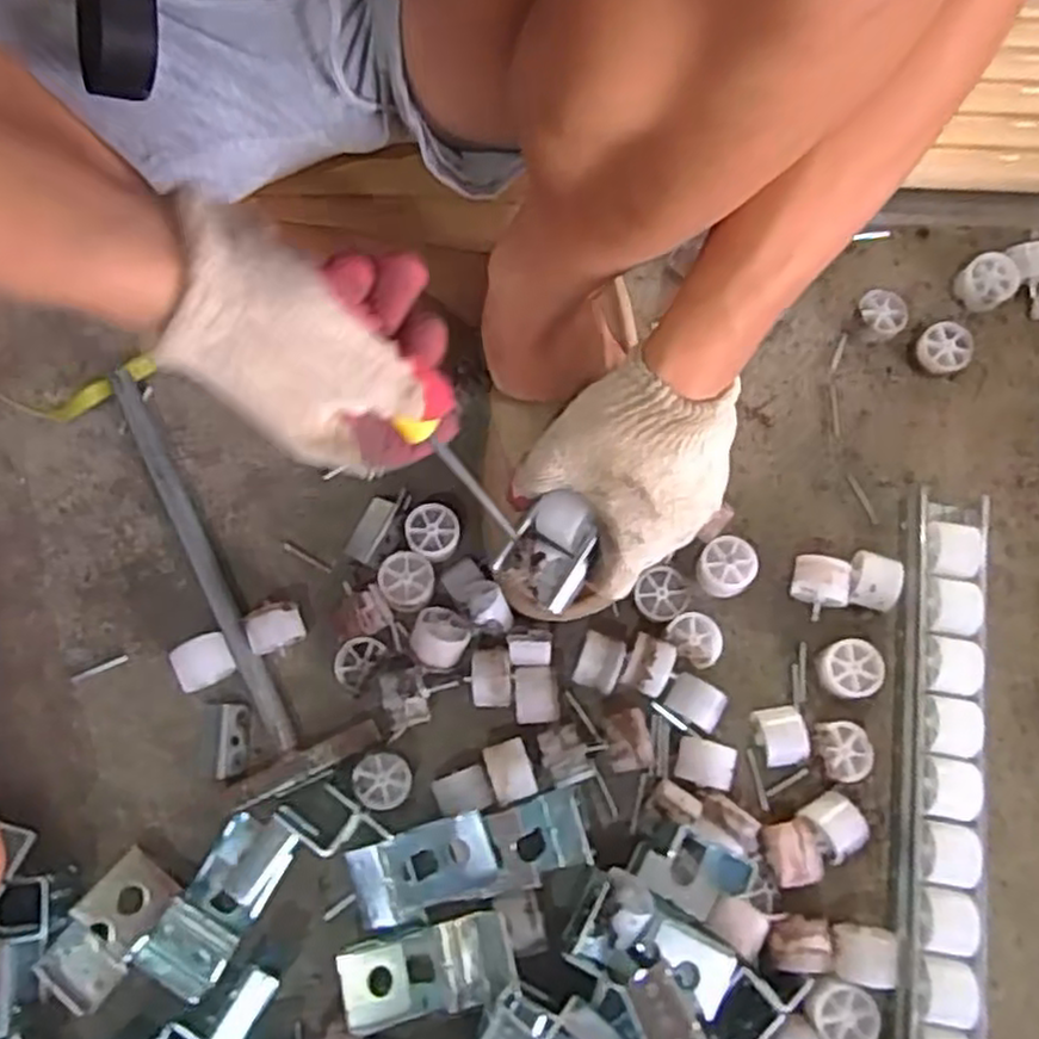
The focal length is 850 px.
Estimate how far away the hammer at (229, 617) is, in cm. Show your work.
Opposite edges: (113, 377), (370, 748)
Physical span across the line of sight ≈ 29.8 cm
Span in pixels = √((370 - 113)² + (748 - 377)²) = 451 px
Depth = focal length × physical span / span in pixels = 850 × 29.8 / 451 = 56.2 cm
